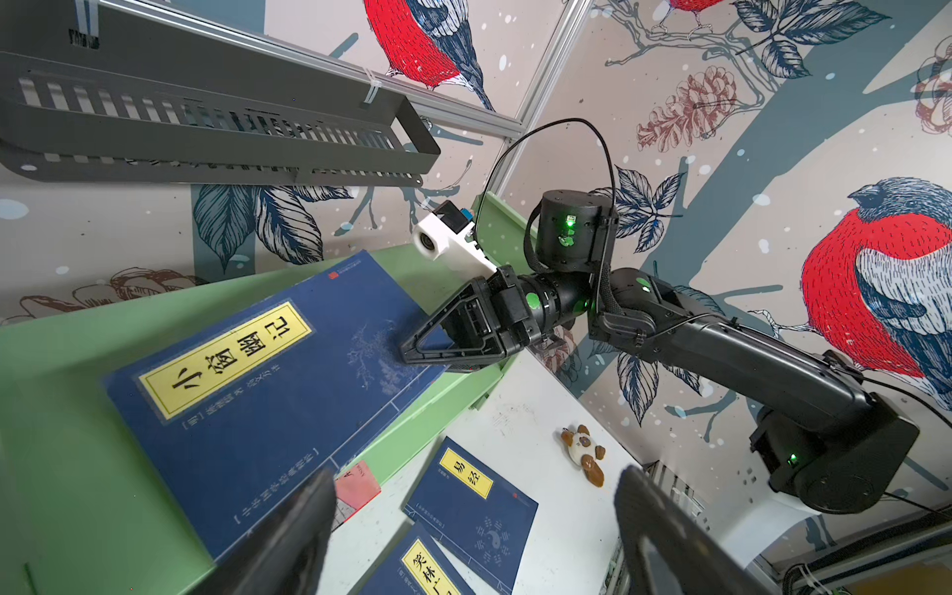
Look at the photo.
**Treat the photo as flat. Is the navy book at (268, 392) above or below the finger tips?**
above

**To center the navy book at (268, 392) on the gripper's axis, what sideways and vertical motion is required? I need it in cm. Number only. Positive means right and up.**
(-13.6, -7.1)

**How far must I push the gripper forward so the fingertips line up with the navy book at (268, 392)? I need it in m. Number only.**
0.113

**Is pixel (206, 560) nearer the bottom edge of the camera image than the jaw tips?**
yes

